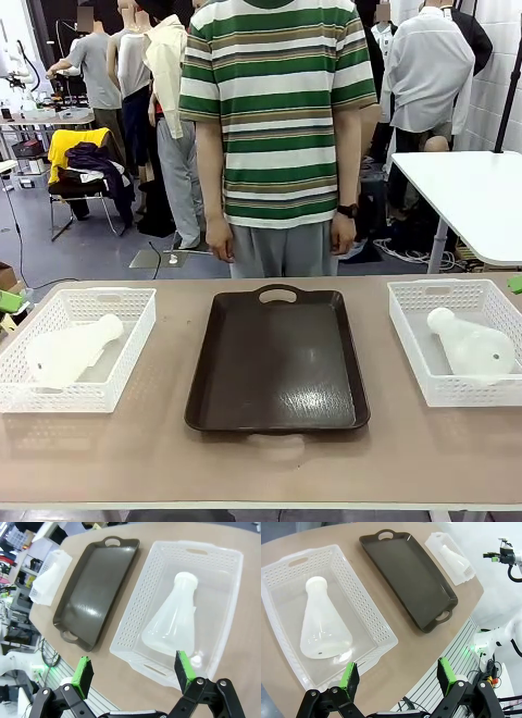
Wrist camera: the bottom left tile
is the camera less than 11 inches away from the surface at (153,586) no
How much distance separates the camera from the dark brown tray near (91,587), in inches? 20.1 inches
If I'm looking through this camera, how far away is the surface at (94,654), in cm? 43.6 centimetres
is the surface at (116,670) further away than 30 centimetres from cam yes
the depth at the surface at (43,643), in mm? 868 millimetres
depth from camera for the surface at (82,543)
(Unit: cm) 65.1 centimetres
